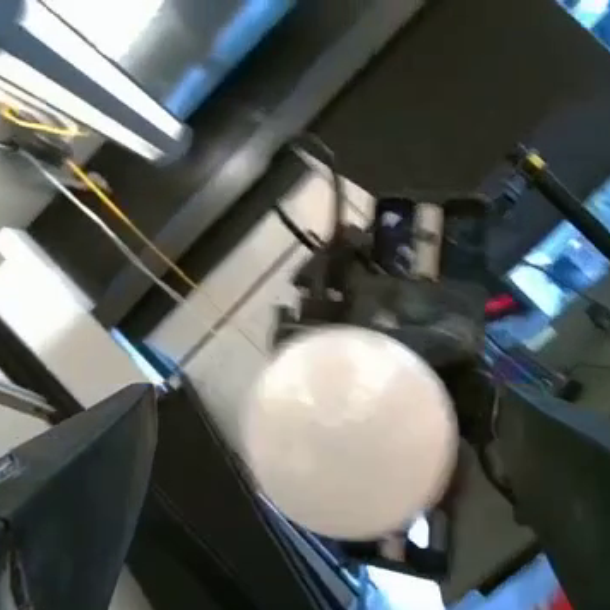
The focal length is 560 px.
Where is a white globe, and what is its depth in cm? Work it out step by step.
Location: (346, 429)
Endpoints: (274, 358), (424, 508)
Apparent size = sqrt((424 - 274)^2 + (508 - 358)^2) = 212 px
Actual size ≈ 5.5 cm
Distance from the camera = focal length * actual size / apparent size = 560 * 5.5 / 212 = 14.5 cm
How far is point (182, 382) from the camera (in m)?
3.21
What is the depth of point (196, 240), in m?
3.45
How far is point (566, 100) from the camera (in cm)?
307.4
